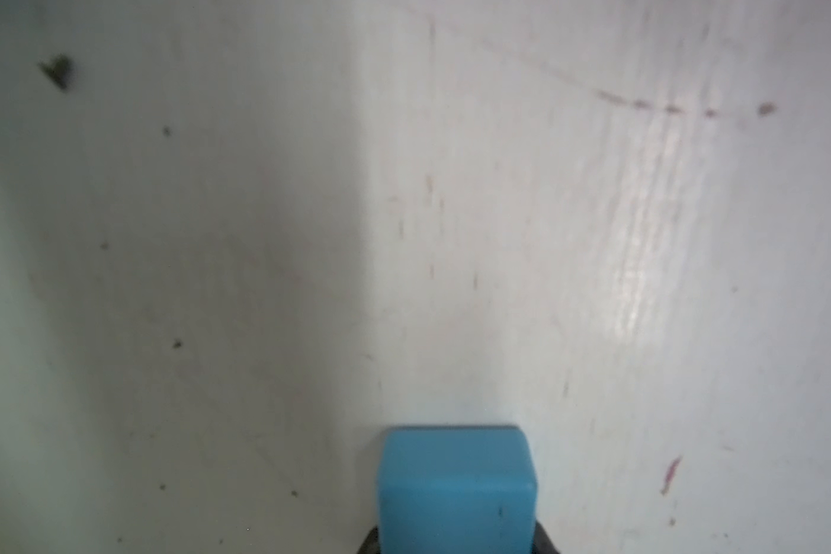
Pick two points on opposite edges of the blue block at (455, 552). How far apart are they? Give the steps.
Actual size ≈ 2.8 cm
Endpoints: (381, 552), (530, 552)
Apparent size = 530 − 381 = 149 px
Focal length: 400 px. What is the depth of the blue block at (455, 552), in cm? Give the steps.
Distance from the camera = focal length × actual size / apparent size = 400 × 2.8 / 149 = 7.5 cm
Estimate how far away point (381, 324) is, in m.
0.07
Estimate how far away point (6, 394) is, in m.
0.08
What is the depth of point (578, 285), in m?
0.07
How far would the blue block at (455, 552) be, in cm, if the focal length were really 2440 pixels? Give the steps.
Distance from the camera = focal length × actual size / apparent size = 2440 × 2.8 / 149 = 45.9 cm
